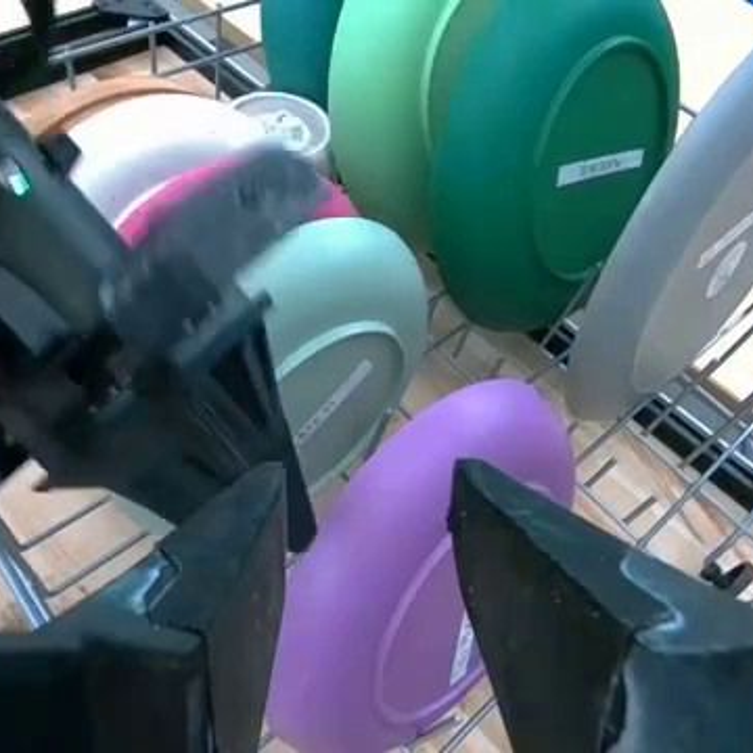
The alignment correction needed for the white plate located at (155, 134) in the gripper's own frame is nine centimetres to the left and five centimetres up.
Measured from the camera, the white plate located at (155, 134) is thirty-two centimetres away.
